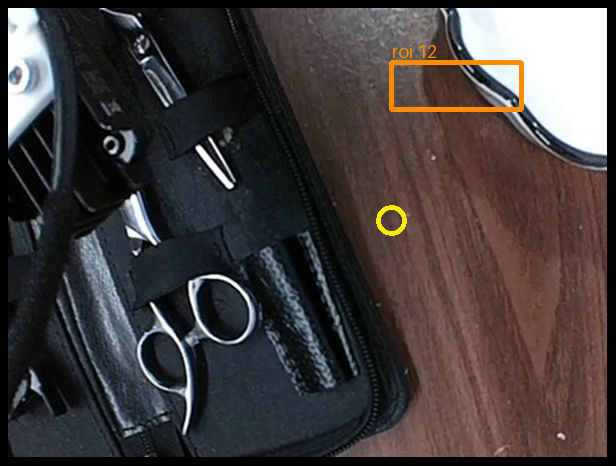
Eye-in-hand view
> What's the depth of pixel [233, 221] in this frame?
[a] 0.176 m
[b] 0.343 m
a
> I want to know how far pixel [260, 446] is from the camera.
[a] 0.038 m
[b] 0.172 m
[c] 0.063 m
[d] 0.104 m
b
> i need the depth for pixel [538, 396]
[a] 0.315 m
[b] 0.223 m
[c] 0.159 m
c
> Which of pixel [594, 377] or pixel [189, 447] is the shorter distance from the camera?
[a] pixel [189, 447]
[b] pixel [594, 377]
b
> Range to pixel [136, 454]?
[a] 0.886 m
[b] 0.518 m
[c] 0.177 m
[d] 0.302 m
c
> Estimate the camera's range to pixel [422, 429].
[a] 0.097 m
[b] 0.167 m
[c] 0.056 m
b
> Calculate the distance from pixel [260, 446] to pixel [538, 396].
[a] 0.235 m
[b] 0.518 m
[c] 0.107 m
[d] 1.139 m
c
